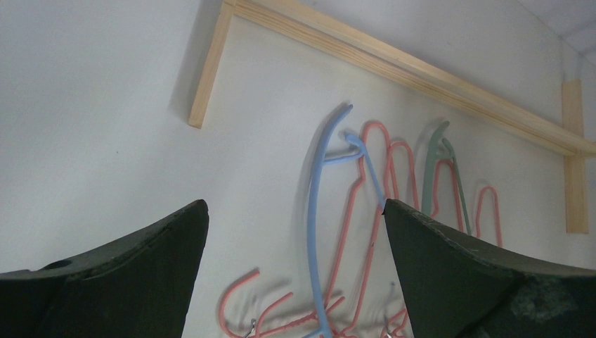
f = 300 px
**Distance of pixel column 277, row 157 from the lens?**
Approximately 32 cm.

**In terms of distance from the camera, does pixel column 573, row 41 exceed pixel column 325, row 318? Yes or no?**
Yes.

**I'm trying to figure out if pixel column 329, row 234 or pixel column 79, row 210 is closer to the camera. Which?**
Pixel column 79, row 210.

